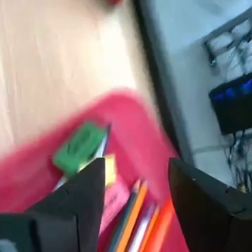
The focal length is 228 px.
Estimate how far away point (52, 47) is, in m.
0.193
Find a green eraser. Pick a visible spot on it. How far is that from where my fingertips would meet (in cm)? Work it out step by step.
Where the fingertips would meet: at (137, 165), depth ≈ 10.9 cm
Green eraser: at (78, 146), depth ≈ 16.9 cm
Forward = object depth - fingertip depth = 16.9 - 10.9 = 6.0 cm
Right of the fingertips ≈ -3.8 cm
Down from the fingertips ≈ -0.4 cm
Distance = sqrt(forward^2 + right^2 + down^2) = sqrt(6.0^2 + (-3.8)^2 + (-0.4)^2) = 7.1 cm
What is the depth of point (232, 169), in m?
2.068
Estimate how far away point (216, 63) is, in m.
2.329
